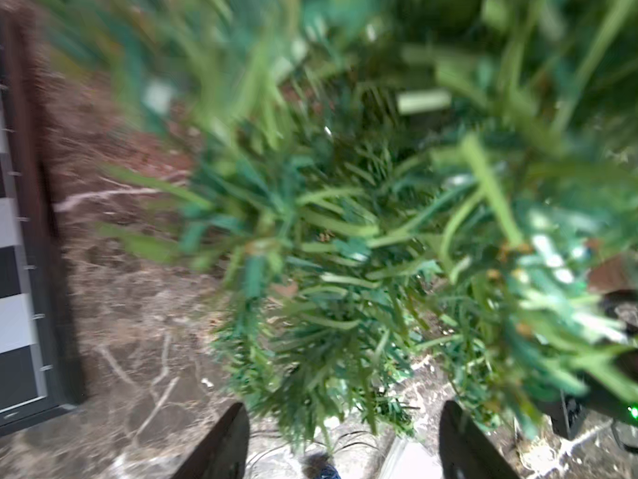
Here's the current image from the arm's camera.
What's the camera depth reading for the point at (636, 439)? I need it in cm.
Looks like 39.6 cm.
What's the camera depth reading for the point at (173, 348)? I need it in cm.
Looks like 26.5 cm.
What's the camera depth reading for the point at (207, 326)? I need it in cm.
Looks like 27.7 cm.
